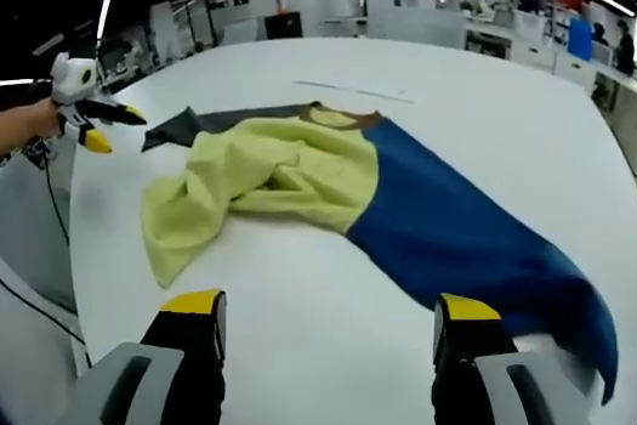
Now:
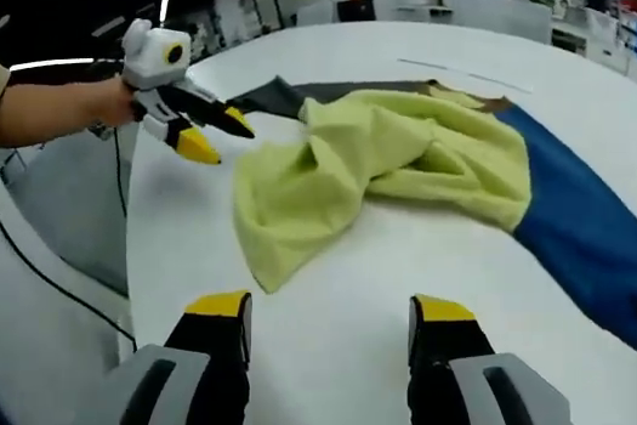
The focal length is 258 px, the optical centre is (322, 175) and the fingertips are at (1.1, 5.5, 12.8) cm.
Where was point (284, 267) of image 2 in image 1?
[172, 269]
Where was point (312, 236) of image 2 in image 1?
[187, 245]
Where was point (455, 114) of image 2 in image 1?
[321, 136]
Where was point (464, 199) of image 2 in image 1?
[303, 210]
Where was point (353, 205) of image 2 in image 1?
[214, 221]
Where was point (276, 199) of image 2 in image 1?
[165, 219]
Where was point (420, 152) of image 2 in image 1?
[268, 175]
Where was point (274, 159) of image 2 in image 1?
[167, 188]
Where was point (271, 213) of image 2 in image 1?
[162, 229]
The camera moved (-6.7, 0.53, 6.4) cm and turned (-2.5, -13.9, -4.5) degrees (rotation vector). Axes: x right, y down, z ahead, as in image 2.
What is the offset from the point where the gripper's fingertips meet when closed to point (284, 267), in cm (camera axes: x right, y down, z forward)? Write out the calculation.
Match in image 1: (172, 269)
Lens distortion: too large to triangulate
Depth by eye ≈ 16.4 cm
Right of the camera ≈ -2.6 cm
Down from the camera ≈ 6.2 cm
From the fingertips = (right, down, depth) - fingertips = (-2.6, 6.2, 16.4) - (1.1, 5.5, 12.8) = (-3.7, 0.7, 3.6) cm
Between the fingers? no
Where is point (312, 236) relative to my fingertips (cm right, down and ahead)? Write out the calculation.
Match in image 1: (187, 245)
Lens distortion: too large to triangulate
Depth by eye ≈ 17.5 cm
Right of the camera = (x - centre x) × depth / focal length = (312 - 322) × 17.5 / 258 = -0.7 cm
Down from the camera = (y - centre y) × depth / focal length = (236 - 175) × 17.5 / 258 = 4.1 cm
From the fingertips = (right, down, depth) - fingertips = (-0.7, 4.1, 17.5) - (1.1, 5.5, 12.8) = (-1.8, -1.4, 4.7) cm
Between the fingers? no
